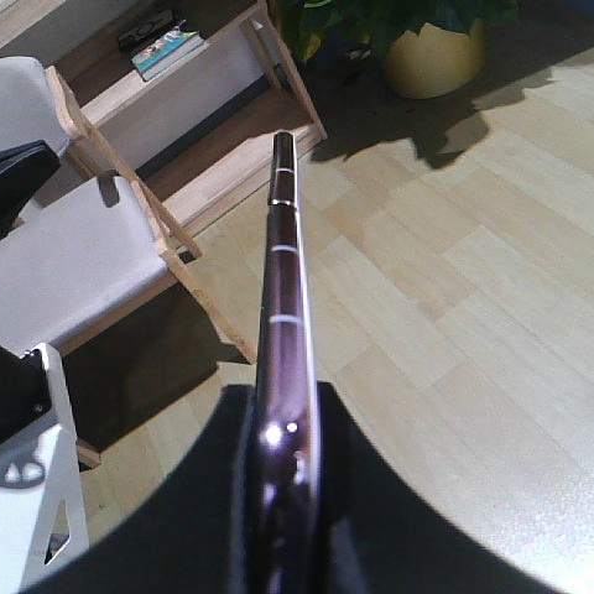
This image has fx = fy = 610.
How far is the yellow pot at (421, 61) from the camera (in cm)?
165.7
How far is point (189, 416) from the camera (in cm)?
147.5
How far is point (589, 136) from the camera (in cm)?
147.2
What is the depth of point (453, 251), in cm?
144.2
